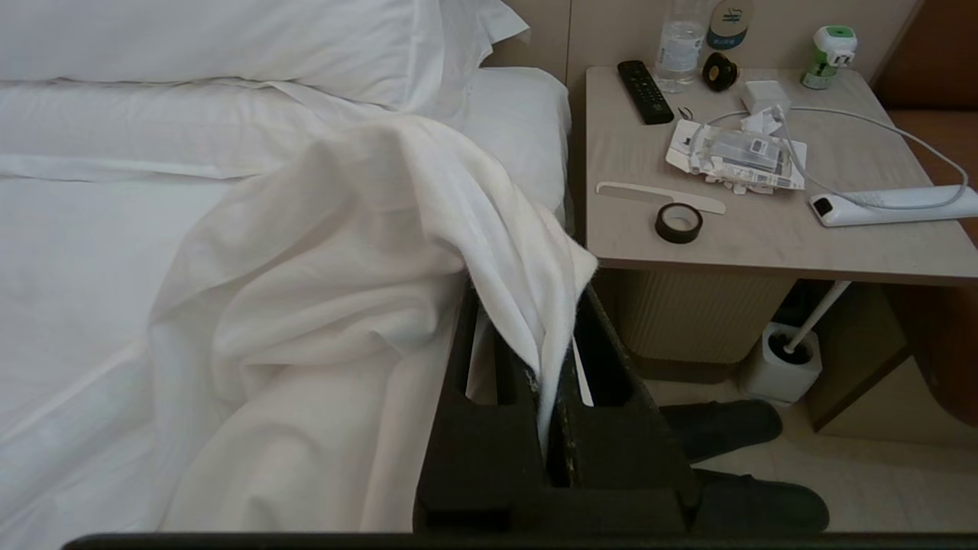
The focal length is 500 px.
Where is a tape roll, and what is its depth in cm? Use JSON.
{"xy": [681, 218], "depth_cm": 64.1}
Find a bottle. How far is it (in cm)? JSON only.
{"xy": [677, 29], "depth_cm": 78.1}
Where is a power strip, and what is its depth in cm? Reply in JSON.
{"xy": [840, 212], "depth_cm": 61.7}
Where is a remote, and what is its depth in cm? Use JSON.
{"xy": [639, 85], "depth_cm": 83.6}
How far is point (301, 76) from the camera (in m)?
0.57
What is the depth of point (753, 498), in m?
0.86
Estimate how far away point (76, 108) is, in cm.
62.2
